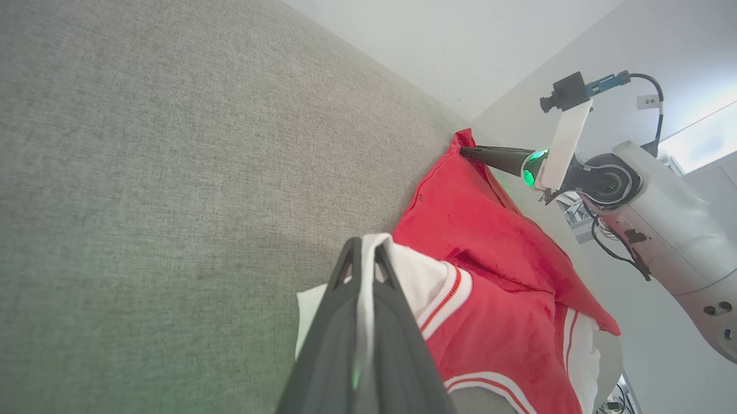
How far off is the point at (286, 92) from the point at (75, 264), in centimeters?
16.1 cm
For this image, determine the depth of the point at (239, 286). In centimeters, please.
13.3 cm
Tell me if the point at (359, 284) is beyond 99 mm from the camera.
no
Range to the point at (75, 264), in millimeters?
101 mm
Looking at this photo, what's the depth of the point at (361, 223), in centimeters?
19.5 cm
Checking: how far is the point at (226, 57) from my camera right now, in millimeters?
196 mm
